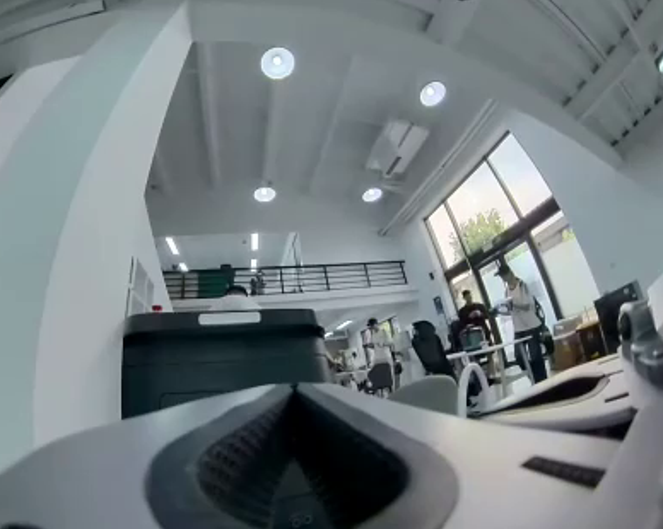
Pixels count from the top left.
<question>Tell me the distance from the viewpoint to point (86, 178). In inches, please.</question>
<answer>10.5 in</answer>
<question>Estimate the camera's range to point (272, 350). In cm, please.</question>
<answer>55.7 cm</answer>
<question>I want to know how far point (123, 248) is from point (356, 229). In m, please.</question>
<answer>6.538 m</answer>
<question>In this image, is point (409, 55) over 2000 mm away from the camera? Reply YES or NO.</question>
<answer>NO</answer>
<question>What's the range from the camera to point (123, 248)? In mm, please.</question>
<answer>415 mm</answer>
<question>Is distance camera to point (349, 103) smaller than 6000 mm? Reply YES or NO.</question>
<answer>YES</answer>
